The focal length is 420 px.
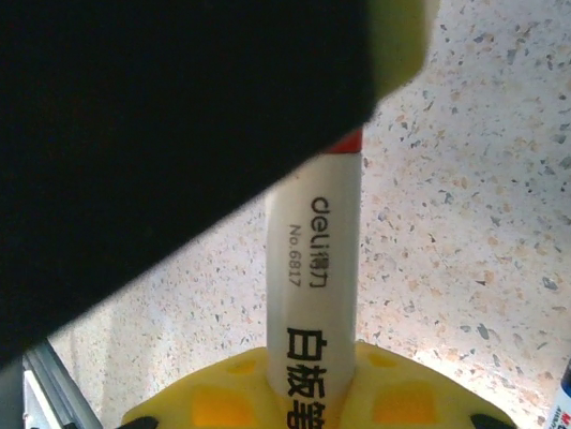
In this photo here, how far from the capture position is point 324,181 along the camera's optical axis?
0.210ft

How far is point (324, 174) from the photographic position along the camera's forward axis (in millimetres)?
64

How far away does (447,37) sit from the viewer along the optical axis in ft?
0.442

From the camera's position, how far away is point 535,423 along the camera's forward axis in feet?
0.404

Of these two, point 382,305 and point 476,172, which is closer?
point 476,172

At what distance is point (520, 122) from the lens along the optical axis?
0.395 feet

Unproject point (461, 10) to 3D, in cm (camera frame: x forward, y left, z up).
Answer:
(13.0, -5.6, 6.5)

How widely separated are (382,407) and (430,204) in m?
0.089

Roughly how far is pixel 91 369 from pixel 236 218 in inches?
11.67

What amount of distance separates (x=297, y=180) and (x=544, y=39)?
0.320ft

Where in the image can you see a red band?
(346, 144)

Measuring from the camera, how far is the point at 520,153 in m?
0.121

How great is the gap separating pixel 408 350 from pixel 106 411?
35.1 cm

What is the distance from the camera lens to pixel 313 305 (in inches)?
2.63

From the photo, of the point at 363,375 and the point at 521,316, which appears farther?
the point at 521,316

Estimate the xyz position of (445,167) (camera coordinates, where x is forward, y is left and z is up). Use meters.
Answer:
(0.139, -0.054, 0.016)

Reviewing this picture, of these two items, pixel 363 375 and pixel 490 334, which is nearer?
pixel 363 375

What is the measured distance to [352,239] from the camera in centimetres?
6.7
